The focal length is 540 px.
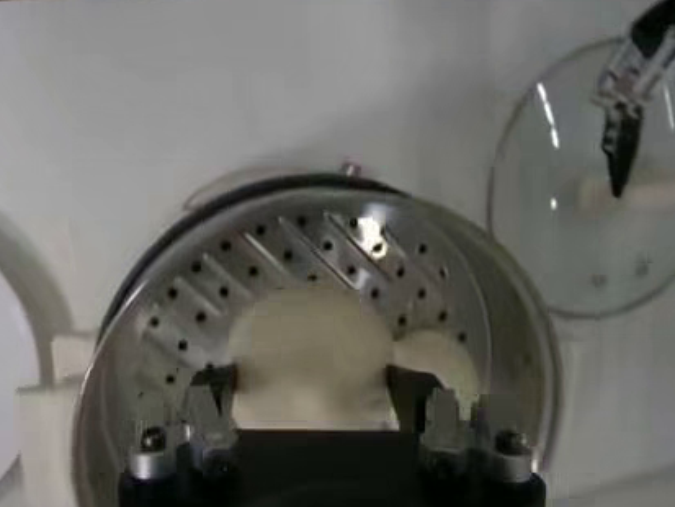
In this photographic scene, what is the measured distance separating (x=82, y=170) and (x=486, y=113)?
37.4 centimetres

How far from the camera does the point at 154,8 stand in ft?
1.388

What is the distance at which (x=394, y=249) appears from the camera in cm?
37.2

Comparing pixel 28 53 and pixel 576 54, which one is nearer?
pixel 28 53

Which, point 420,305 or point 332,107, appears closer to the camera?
point 420,305

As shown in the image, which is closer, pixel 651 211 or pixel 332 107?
pixel 332 107

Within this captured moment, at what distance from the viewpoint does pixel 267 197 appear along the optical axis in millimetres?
316

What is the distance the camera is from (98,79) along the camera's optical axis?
0.422 metres

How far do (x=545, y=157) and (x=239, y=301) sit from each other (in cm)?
36.1

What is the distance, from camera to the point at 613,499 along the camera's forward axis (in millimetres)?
676

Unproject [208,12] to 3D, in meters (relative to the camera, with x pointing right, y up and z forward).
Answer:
(-0.108, 0.201, 0.436)

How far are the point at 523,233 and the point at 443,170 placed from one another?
0.368 feet

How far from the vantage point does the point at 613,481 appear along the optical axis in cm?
69.5

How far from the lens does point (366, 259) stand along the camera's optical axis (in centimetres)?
36.8

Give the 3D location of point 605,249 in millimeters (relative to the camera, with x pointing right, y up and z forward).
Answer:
(284, 4, 597)

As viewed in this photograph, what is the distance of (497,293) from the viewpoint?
0.376m

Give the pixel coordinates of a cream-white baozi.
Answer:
(306,342)

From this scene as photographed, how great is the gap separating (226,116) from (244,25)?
7.7 cm
